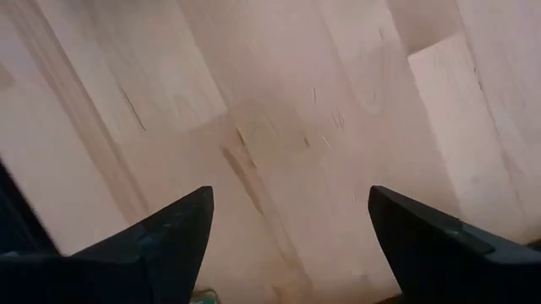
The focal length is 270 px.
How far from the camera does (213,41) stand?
206mm

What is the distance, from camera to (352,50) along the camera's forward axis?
0.678 feet

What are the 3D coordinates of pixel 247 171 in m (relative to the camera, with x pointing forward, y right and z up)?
(0.225, -0.018, -0.016)

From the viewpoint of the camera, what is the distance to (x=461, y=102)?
0.214 meters

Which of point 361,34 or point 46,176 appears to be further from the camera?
point 46,176

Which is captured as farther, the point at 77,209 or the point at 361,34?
the point at 77,209

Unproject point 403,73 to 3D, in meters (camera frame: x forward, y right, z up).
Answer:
(0.210, 0.104, 0.060)

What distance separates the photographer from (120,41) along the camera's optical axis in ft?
0.674

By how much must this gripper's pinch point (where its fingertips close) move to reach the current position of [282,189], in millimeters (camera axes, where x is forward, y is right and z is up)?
(119, 1, -14)

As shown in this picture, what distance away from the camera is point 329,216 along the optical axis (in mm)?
233

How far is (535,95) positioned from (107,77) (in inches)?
13.14

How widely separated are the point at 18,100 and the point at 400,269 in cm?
28.3

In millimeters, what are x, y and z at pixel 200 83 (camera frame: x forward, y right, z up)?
(212, -53, 53)

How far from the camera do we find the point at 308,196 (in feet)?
0.753

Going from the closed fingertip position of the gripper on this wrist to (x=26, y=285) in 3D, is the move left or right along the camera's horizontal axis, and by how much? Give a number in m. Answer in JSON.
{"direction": "left", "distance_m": 0.042}

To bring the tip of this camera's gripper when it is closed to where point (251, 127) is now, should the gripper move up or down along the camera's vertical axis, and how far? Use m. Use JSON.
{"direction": "up", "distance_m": 0.038}

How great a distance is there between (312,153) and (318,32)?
9.2 centimetres

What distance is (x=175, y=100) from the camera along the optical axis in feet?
0.703

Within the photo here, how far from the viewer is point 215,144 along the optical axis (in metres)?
0.221

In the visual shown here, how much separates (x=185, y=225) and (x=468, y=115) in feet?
0.771

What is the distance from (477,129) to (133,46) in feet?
0.911

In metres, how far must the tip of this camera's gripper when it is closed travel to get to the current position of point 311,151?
0.117

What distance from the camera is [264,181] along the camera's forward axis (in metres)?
0.227

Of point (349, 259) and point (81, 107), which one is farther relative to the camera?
point (349, 259)

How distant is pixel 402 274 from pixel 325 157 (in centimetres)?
13.7
